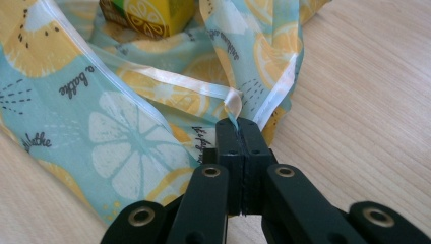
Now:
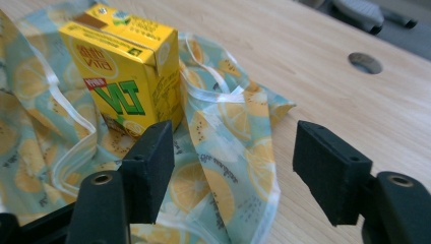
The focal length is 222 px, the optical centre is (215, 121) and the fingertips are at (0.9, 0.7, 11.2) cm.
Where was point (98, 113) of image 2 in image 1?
[96, 2]
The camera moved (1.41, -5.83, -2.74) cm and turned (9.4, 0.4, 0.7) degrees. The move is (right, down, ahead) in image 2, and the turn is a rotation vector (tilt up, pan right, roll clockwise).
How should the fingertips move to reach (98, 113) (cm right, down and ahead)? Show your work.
Match in image 1: (96, 2)
Lens distortion: small
Without the rotation = (96, 2) rotated by (-9.4, -0.4, -0.7) degrees = (101, 46)
Parallax in y = 46 − 113 = -67 px
Pixels from centre = 46 − 121 = -75 px
Depth = (focal length × move down − pixels from centre × move ahead) / parallax = (222 × (-5.83) − (-75) × (-2.74)) / (-67) = (-1294.26 − 205.5) / (-67) = -1499.76 / (-67) = 22.4 cm
Right of the camera = (x − centre x) × depth / focal length = (98 − 215) × 22.4 / 222 = -11.8 cm
Down from the camera = (y − centre y) × depth / focal length = (113 − 121) × 22.4 / 222 = -0.8 cm
From the fingertips = (right, down, depth) − fingertips = (-11.8, -0.8, 22.4) − (0.9, 0.7, 11.2) = (-12.7, -1.5, 11.2) cm
Would the fingertips close on that exact spot? no
